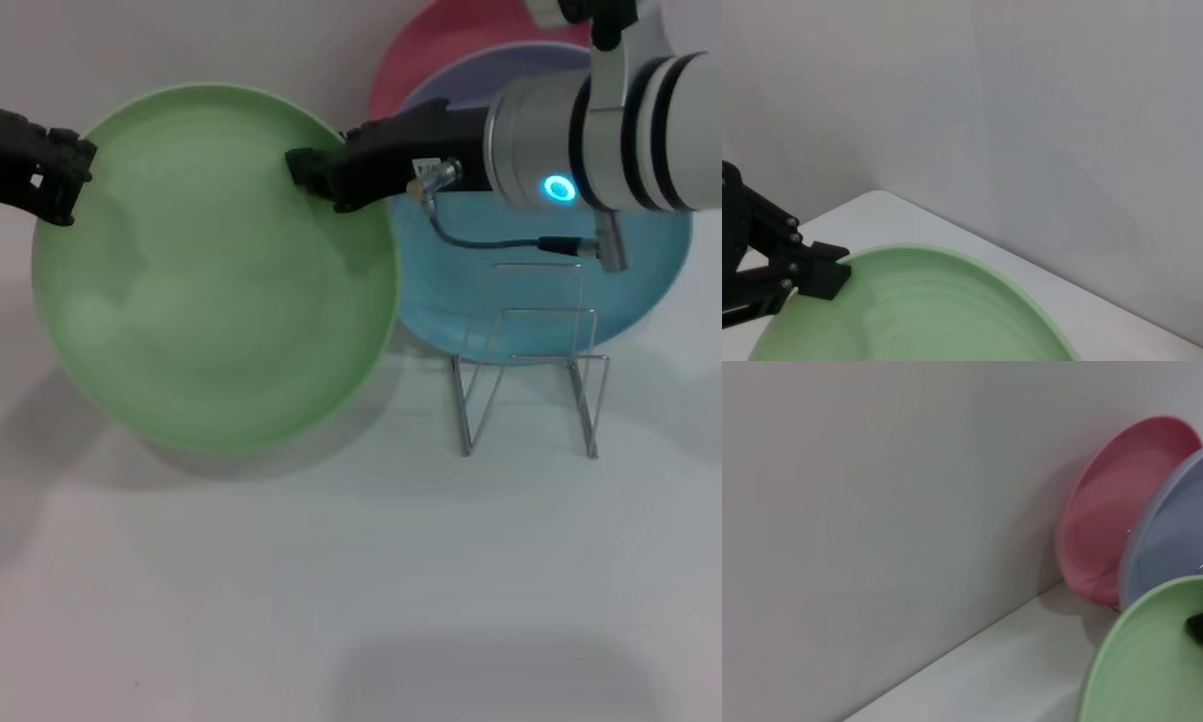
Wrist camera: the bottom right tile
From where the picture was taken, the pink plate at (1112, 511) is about 48.1 centimetres away.
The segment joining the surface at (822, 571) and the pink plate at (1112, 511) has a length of 30.1 centimetres.
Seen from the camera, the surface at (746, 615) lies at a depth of 33.1 centimetres.
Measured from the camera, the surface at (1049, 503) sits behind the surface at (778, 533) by 15.7 centimetres.
